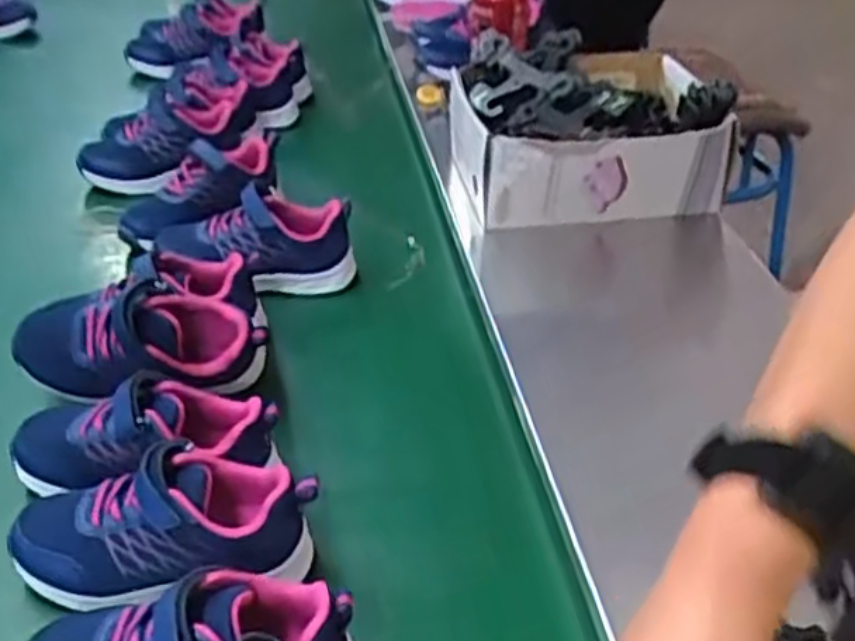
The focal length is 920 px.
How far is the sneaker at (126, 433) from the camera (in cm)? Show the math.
Edge pixels: (10, 446), (276, 409)
Real size across the view ≈ 16.9 cm
Size in pixels = √((276 - 10)² + (446 - 409)²) = 269 px
Distance from the camera = focal length · real size / size in pixels = 920 · 16.9 / 269 = 57.8 cm
